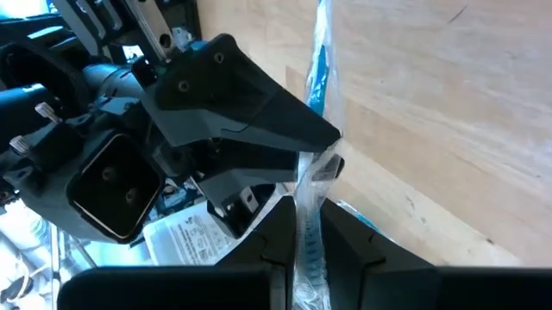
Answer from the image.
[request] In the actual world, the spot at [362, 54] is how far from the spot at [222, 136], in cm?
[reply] Around 16.2 centimetres, point to point.
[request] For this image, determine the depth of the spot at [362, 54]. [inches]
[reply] About 9.2 inches from the camera.
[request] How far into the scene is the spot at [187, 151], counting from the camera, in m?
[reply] Maybe 0.164 metres.
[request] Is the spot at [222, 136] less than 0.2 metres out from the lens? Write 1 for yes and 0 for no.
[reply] 1
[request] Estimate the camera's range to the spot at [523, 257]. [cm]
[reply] 17.9 centimetres or so.
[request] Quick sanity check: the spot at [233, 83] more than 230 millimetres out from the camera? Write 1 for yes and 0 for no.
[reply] 0
